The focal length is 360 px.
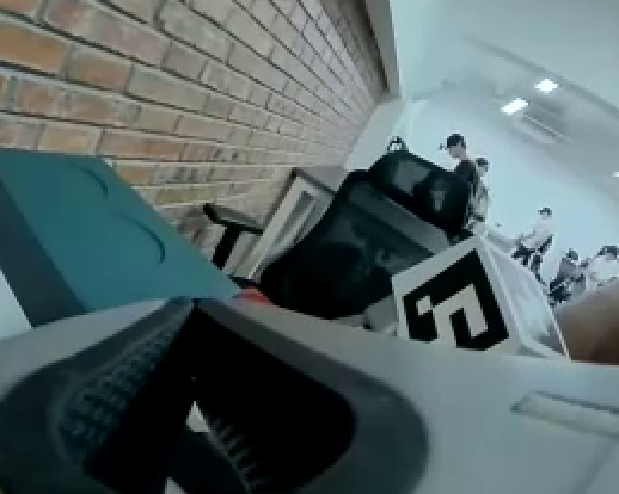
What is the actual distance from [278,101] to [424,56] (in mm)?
1918

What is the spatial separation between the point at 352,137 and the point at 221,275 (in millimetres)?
2378

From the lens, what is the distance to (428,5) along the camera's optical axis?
5.519 ft

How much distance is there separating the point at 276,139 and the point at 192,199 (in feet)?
1.385

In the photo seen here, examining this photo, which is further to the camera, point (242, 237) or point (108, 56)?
point (242, 237)

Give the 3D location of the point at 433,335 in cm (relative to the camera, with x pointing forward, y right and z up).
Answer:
(20.0, 6.4, -4.6)

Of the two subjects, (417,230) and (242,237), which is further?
(242,237)

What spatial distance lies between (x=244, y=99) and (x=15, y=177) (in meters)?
0.686

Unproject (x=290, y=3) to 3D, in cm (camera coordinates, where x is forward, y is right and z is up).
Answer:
(75.2, -1.3, 57.8)

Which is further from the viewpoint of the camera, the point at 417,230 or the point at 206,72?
the point at 417,230

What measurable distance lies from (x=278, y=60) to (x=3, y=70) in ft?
2.400

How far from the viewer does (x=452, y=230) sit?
47.25 inches

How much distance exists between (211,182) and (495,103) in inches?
195.50

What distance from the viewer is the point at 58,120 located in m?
0.392

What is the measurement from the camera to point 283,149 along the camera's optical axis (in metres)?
1.336

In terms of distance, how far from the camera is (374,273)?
1.223 metres

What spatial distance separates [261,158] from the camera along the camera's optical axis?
47.16 inches

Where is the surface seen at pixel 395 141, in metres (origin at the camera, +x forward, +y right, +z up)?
(3.031, 0.741, 0.836)

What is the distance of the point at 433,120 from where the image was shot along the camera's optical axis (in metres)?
4.556

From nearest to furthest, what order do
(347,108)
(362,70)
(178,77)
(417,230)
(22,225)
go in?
(22,225)
(178,77)
(417,230)
(362,70)
(347,108)

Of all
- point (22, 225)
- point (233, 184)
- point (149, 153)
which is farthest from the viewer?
point (233, 184)

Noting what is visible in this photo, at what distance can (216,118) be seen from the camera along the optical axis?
770mm

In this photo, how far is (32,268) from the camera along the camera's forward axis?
8.66 inches
